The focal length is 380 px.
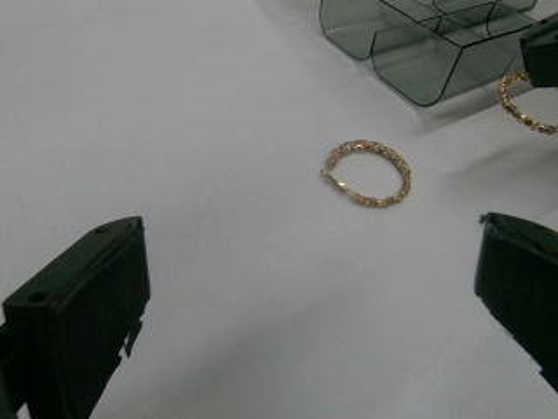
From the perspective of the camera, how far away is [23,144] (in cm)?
19.5

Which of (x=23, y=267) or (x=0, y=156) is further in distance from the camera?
(x=0, y=156)

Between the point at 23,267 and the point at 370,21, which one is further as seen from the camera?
the point at 370,21

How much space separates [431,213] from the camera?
0.183 meters

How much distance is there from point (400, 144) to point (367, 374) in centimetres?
13.0

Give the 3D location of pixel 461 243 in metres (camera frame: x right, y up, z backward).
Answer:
(0.083, -0.015, -0.173)

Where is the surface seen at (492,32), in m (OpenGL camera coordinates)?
(0.169, 0.140, -0.300)

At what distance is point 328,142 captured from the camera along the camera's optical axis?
211 millimetres

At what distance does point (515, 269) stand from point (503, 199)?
0.137m

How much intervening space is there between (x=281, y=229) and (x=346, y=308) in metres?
0.045

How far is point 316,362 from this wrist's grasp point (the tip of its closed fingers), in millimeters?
52

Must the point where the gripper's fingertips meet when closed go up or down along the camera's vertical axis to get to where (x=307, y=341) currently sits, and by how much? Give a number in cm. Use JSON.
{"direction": "down", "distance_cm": 4.1}

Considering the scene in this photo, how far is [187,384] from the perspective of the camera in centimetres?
12.8

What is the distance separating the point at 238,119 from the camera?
21.8 centimetres

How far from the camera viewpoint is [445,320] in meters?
0.149

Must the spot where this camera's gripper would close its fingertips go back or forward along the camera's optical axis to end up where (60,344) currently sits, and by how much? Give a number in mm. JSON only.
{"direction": "back", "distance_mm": 52}

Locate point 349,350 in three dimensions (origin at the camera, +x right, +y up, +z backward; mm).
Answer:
(26, -52, -140)

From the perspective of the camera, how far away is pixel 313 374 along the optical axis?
0.437 ft

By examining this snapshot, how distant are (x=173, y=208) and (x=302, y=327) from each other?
0.080 meters

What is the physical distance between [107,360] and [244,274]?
84 mm

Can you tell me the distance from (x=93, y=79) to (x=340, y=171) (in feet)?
0.542

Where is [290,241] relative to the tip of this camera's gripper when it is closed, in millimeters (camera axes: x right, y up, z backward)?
(-3, -7, -54)

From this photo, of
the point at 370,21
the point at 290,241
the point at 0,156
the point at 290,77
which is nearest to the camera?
the point at 290,241

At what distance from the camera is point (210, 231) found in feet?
0.552

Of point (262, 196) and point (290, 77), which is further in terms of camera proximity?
point (290, 77)

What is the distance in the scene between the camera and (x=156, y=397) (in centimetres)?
12.5

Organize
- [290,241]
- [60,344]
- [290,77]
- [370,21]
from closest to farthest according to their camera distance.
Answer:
[60,344], [290,241], [290,77], [370,21]
